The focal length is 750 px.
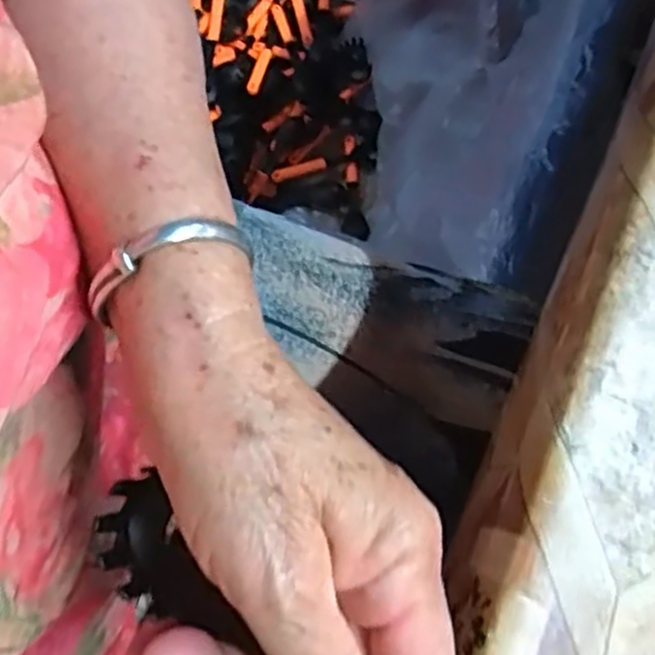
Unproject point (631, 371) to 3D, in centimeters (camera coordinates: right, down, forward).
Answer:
(10.5, 1.3, 26.5)

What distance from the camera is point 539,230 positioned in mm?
577

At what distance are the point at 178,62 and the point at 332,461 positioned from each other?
148 millimetres

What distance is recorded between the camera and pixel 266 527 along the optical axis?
206 mm

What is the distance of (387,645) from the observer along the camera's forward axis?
231mm

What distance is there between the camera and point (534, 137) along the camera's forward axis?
61.4 centimetres

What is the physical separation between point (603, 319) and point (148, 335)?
15.7cm

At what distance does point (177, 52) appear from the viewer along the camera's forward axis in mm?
259

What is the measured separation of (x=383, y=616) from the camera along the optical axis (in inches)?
8.89

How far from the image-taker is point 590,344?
26.7cm

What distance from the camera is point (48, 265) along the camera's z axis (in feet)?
0.80

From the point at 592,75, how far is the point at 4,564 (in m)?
0.56

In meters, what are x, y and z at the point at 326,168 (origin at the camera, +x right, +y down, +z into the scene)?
(-0.001, -0.227, 1.035)

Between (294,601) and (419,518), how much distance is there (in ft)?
0.14

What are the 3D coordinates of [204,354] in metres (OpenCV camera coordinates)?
(-0.034, 0.006, 0.217)

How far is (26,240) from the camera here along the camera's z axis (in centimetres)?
23.6
